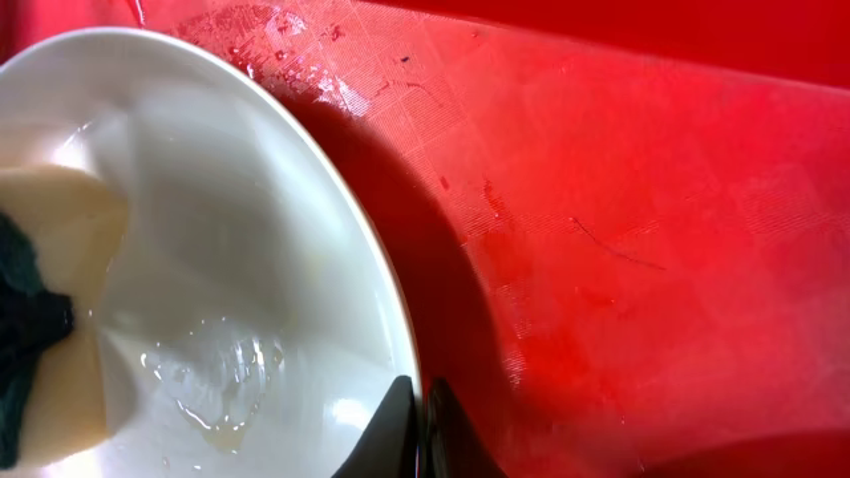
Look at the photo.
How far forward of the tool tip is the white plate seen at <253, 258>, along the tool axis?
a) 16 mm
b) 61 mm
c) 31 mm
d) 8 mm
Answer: c
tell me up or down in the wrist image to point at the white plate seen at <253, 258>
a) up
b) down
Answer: a
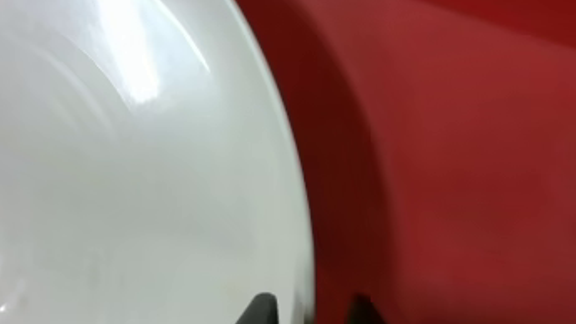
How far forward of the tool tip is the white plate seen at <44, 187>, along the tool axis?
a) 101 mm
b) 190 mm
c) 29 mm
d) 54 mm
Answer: c
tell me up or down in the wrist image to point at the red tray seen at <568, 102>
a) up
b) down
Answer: a
